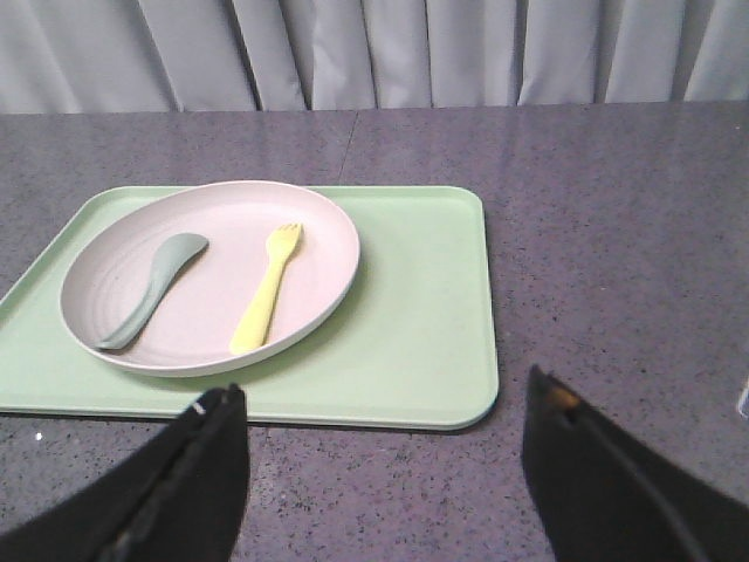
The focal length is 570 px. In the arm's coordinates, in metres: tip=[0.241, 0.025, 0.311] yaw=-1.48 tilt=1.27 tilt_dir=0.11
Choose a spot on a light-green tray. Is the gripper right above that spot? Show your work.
Light-green tray: at (404, 356)
Where the gripper would land: below the image
Error right in the image ≈ 0.000 m
Error up in the image ≈ 0.202 m
Image right, in the arm's axes = (cos(yaw), sin(yaw)) = (cos(-1.48), sin(-1.48)) = (0.091, -0.996)
Image up, in the arm's axes = (-sin(yaw), cos(yaw)) = (0.996, 0.091)
Move = error right × image right + error up × image up = 0.000 × (0.091, -0.996) + 0.202 × (0.996, 0.091) = (0.201, 0.018) m
Target = tip + move = (0.241, 0.025) + (0.201, 0.018) = (0.442, 0.043) m
Distance to move = √(0.201² + 0.018²) = 0.202 m
Lined up (within 0.02 m)? 0.202 ≥ 0.02, so no
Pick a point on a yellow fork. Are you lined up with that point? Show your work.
Yellow fork: at (251, 333)
Where the gripper would land: below the image
Error right in the image ≈ -0.109 m
Error up in the image ≈ 0.228 m
Image right, in the arm's axes = (cos(yaw), sin(yaw)) = (cos(-1.48), sin(-1.48)) = (0.091, -0.996)
Image up, in the arm's axes = (-sin(yaw), cos(yaw)) = (0.996, 0.091)
Move = error right × image right + error up × image up = -0.109 × (0.091, -0.996) + 0.228 × (0.996, 0.091) = (0.217, 0.129) m
Target = tip + move = (0.241, 0.025) + (0.217, 0.129) = (0.458, 0.154) m
Distance to move = √(0.217² + 0.129²) = 0.252 m
Lined up (within 0.02 m)? 0.252 ≥ 0.02, so no
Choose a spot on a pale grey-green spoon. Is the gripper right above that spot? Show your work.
Pale grey-green spoon: at (183, 246)
Where the gripper would land: below the image
Error right in the image ≈ -0.175 m
Error up in the image ≈ 0.316 m
Image right, in the arm's axes = (cos(yaw), sin(yaw)) = (cos(-1.48), sin(-1.48)) = (0.091, -0.996)
Image up, in the arm's axes = (-sin(yaw), cos(yaw)) = (0.996, 0.091)
Move = error right × image right + error up × image up = -0.175 × (0.091, -0.996) + 0.316 × (0.996, 0.091) = (0.299, 0.203) m
Target = tip + move = (0.241, 0.025) + (0.299, 0.203) = (0.540, 0.228) m
Distance to move = √(0.299² + 0.203²) = 0.361 m
Lined up (within 0.02 m)? 0.361 ≥ 0.02, so no
